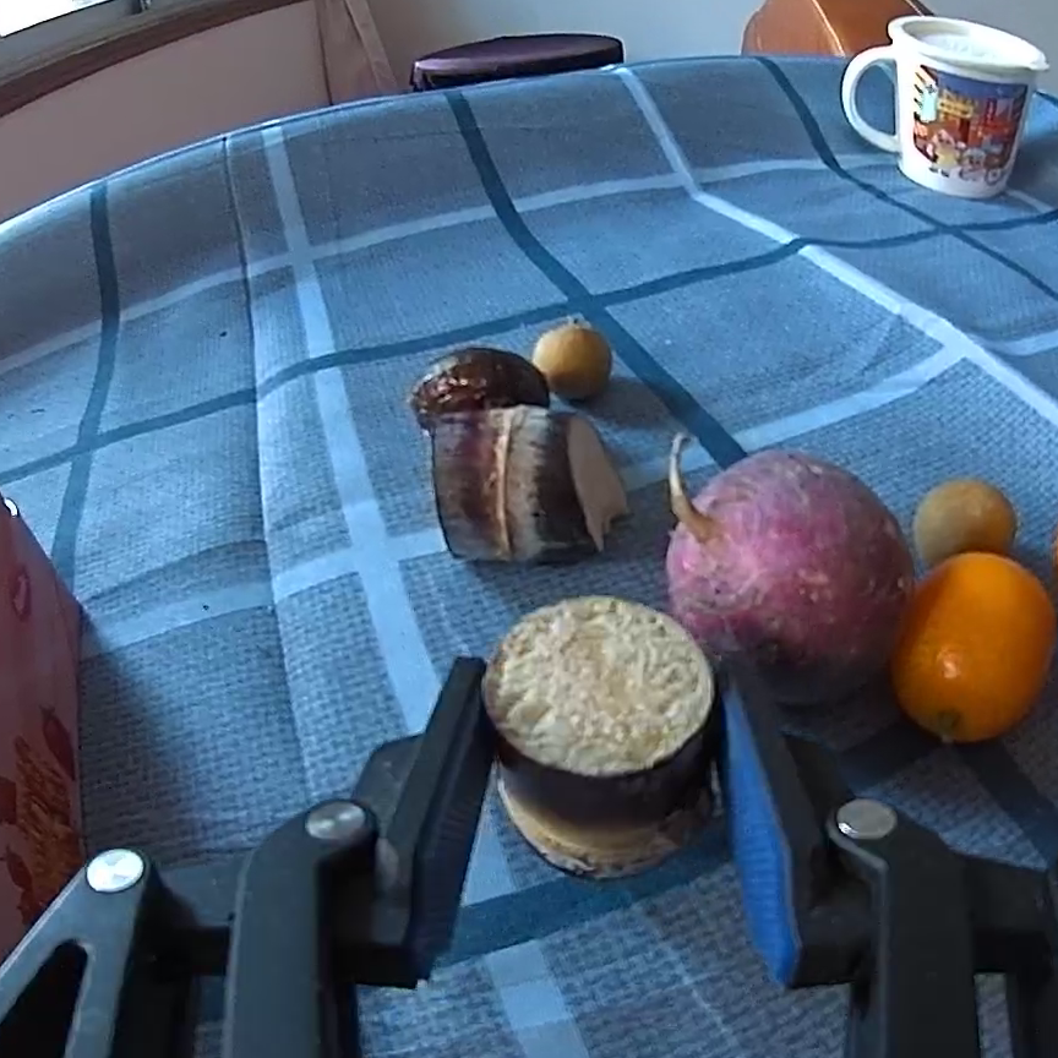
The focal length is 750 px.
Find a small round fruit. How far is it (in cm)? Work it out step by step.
Pixel: (572, 360)
Endpoints: (553, 327), (599, 395)
Size in pixels = √((599 − 553)² + (395 − 327)²) = 82 px
True size ≈ 2.6 cm
Depth = focal length × true size / size in pixels = 750 × 2.6 / 82 = 23.8 cm
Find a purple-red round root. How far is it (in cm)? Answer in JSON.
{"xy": [790, 572], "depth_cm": 12.7}
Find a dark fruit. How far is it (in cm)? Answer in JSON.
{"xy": [480, 385], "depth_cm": 19.7}
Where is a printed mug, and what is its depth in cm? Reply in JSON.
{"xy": [949, 107], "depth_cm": 35.4}
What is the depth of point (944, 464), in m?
0.21
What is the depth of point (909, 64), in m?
0.36
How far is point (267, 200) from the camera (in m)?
0.34
